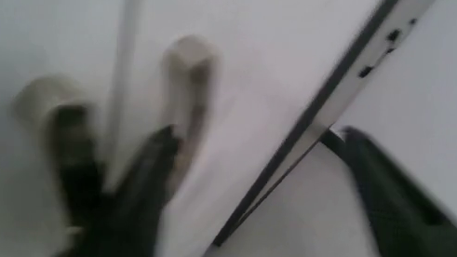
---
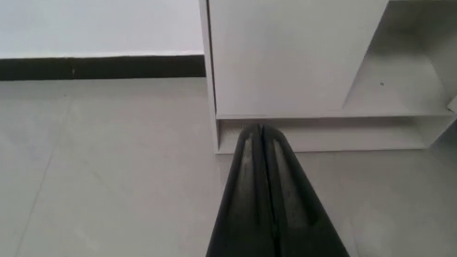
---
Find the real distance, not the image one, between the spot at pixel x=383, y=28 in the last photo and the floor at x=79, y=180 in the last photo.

818 millimetres

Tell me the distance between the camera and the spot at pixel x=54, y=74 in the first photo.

117 millimetres

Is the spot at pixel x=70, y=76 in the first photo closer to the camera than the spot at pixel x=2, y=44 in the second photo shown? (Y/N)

Y

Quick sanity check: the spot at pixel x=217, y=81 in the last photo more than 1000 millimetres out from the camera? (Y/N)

N

